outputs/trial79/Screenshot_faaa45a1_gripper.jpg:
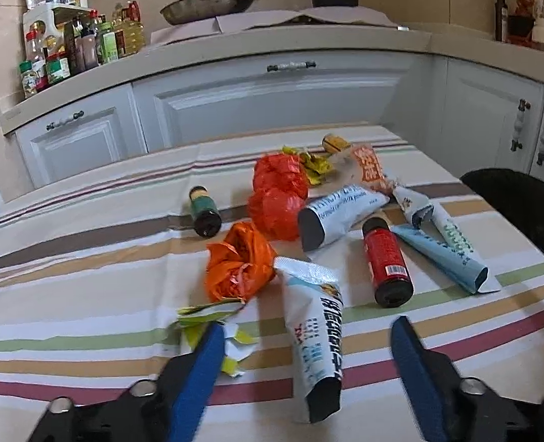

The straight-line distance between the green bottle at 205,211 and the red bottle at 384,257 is 14.2 cm.
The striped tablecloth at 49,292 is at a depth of 21.5 cm.
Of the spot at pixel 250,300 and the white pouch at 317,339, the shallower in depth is the white pouch at 317,339.
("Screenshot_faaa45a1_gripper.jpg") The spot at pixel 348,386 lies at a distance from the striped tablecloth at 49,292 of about 24.9 cm.
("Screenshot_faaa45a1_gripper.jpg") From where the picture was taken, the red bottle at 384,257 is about 17.4 cm away.
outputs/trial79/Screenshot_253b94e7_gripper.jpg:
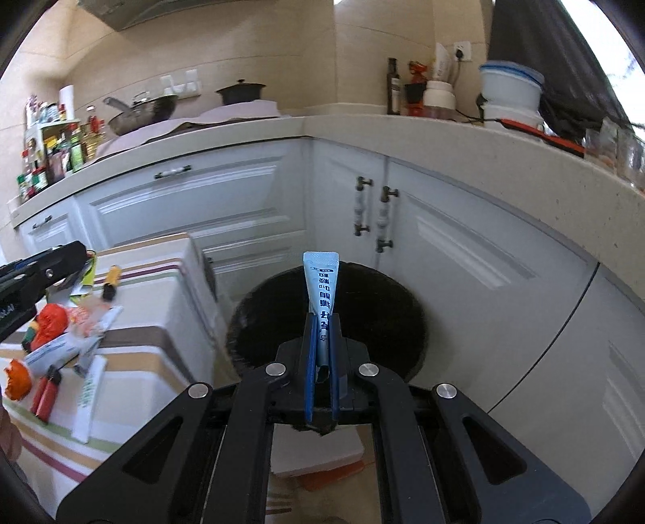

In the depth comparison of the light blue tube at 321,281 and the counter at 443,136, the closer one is the light blue tube.
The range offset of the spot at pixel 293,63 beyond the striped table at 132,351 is 76.1 cm.
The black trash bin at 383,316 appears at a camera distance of 40.5 cm.
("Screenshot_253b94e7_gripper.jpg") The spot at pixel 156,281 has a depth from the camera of 28.2 cm.
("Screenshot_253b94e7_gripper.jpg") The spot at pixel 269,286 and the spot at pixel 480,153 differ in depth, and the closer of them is the spot at pixel 480,153.
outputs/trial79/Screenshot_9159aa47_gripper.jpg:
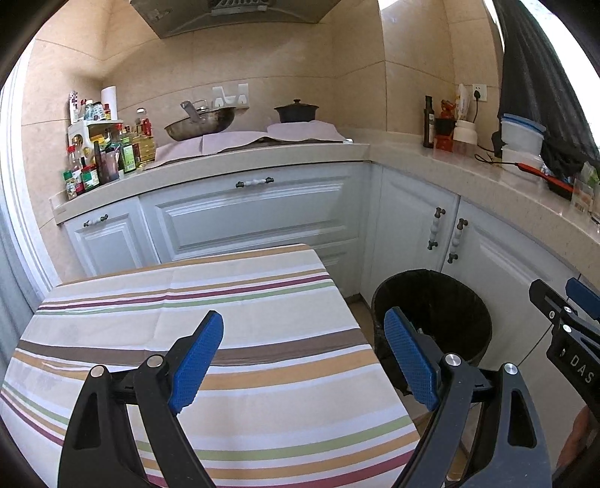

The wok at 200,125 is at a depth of 69.9 cm.
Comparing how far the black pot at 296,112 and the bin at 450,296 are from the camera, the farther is the black pot.
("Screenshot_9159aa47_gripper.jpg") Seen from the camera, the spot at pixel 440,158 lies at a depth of 49.4 cm.
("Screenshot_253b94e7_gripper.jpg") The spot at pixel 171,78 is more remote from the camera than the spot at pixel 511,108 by 36.2 cm.
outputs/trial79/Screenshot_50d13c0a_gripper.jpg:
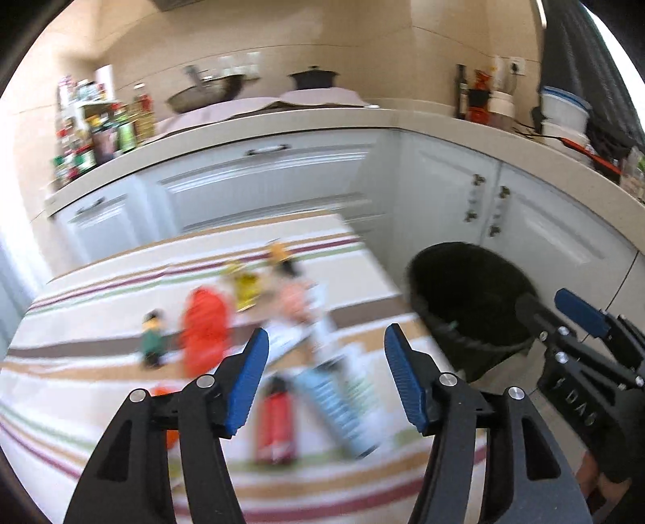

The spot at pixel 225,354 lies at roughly 19.6 cm from the camera.
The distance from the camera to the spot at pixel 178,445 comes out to 13.3 cm.
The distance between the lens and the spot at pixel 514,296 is 39.1 cm.
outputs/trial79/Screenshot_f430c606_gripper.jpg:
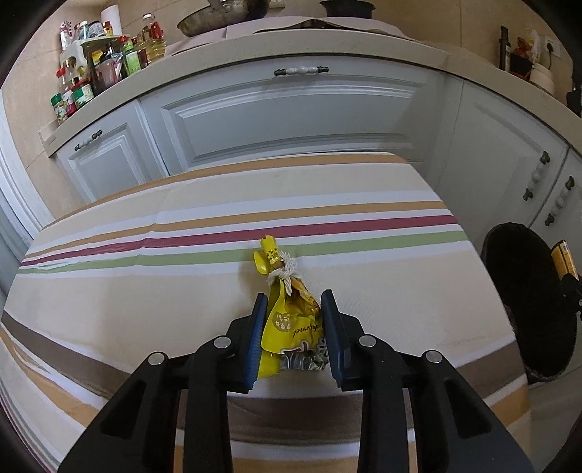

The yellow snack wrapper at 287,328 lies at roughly 10.0 cm from the camera.
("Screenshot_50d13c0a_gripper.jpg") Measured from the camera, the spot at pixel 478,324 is 47.3 cm away.
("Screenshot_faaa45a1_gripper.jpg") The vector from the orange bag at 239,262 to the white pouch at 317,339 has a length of 7.4 cm.
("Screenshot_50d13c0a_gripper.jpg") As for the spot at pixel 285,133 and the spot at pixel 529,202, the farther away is the spot at pixel 285,133.
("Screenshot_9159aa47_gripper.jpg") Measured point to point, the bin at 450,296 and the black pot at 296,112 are 86.7 cm apart.
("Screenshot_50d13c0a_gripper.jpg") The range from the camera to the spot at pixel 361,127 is 64.5 cm.
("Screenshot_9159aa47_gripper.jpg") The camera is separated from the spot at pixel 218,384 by 22.1 cm.
